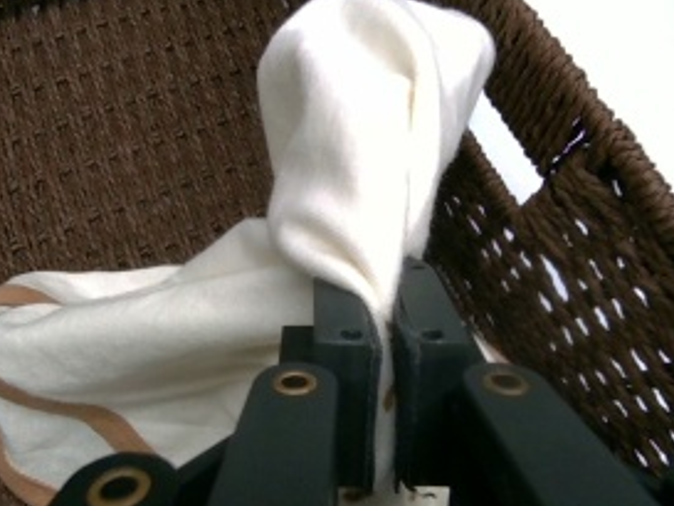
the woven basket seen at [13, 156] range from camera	233 mm
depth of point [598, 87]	301 mm
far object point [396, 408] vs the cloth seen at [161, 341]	The cloth seen at [161, 341]
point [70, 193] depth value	230 mm
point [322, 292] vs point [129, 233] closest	Point [322, 292]
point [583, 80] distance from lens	140 mm
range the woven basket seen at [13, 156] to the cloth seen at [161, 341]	163 mm
